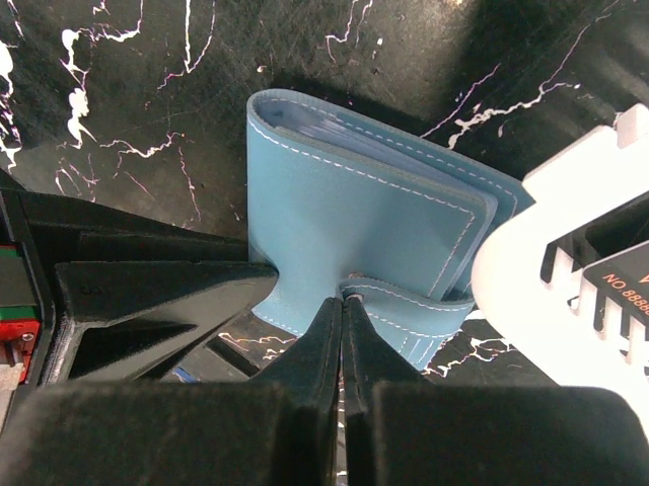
pixel (110, 386) range from camera	3.5 cm
camera depth of pixel (206, 181)	17.1 cm
depth at pixel (373, 157)	12.4 cm
larger camera distance pixel (600, 322) or pixel (128, 61)	pixel (128, 61)
lens-to-pixel (125, 166) distance	18.7 cm
pixel (636, 253) camera range	8.9 cm
